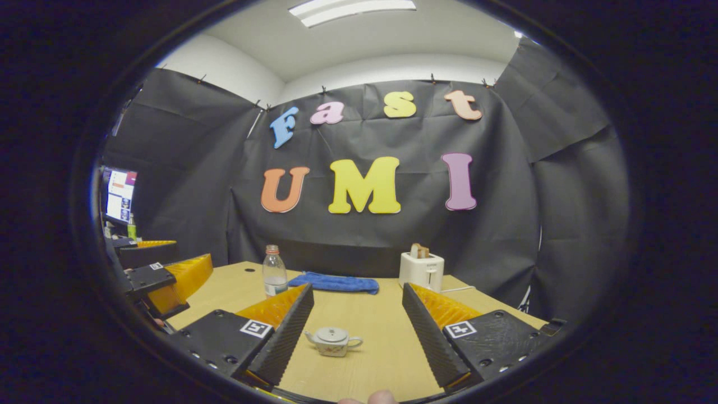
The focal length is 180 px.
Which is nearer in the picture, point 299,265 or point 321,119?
point 299,265

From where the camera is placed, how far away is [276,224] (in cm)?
94.4

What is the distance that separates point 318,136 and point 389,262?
0.919 metres

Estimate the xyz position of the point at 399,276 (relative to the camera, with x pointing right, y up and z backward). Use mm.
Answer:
(178, -375, -776)

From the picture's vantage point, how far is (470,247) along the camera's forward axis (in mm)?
694

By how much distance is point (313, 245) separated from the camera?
86.6cm

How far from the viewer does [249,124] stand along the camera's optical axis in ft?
4.032

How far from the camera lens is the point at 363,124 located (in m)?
0.966

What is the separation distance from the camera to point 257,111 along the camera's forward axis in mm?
1281

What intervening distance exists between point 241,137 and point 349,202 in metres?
1.205

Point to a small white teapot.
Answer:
[333, 341]

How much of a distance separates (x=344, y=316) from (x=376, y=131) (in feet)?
3.257

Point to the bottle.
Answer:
[275,271]

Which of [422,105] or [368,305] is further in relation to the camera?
[422,105]

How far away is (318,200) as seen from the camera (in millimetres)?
923

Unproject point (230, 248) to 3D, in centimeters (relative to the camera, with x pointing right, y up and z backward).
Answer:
(-94.6, -33.8, -100.9)

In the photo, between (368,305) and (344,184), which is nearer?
(368,305)

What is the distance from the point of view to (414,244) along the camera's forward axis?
0.679m

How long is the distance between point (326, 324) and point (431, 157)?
877mm
